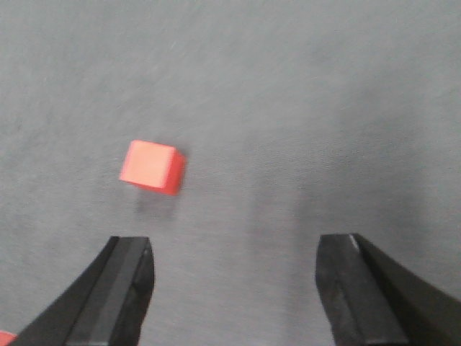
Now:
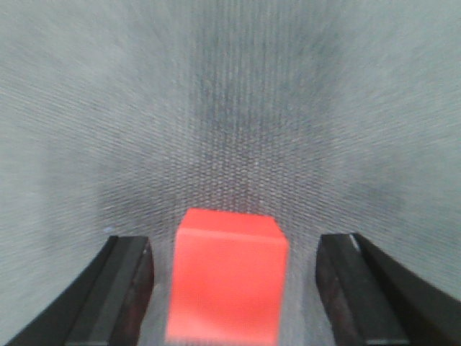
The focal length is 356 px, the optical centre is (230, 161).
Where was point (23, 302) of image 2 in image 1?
[65, 188]
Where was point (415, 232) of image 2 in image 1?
[231, 175]
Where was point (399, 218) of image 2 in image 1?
[224, 168]
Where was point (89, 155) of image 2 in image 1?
[106, 133]
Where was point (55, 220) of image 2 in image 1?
[87, 157]
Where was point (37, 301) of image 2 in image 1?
[71, 189]
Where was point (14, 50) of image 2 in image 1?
[90, 96]
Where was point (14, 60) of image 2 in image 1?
[89, 99]
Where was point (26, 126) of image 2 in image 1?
[86, 122]
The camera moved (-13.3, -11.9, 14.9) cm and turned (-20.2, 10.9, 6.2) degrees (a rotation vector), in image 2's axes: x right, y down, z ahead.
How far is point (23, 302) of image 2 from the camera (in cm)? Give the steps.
Match in image 1: (65, 188)
Lens distortion: small
Without the rotation = (65, 188) rotated by (20.2, -10.9, -6.2) degrees = (-36, 80)
Shift in y = 80 − 302 = -222 px
Pixels from centre = 80 − 161 = -81 px
Depth = (focal length × move down − pixels from centre × move ahead) / shift = (356 × (-11.9) − (-81) × 14.9) / (-222) = (-4236.4 − (-1206.9)) / (-222) = -3029.5 / (-222) = 13.6 cm
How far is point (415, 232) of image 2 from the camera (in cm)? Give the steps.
Match in image 1: (231, 175)
Lens distortion: small
Without the rotation = (231, 175) rotated by (20.2, -10.9, -6.2) degrees = (155, 48)
Shift in x = 155 − 415 = -260 px
Pixels from centre = 155 − 230 = -75 px
Depth = (focal length × move right − pixels from centre × move ahead) / shift = (356 × (-13.3) − (-75) × 14.9) / (-260) = (-4734.8 − (-1117.5)) / (-260) = -3617.3 / (-260) = 13.9 cm
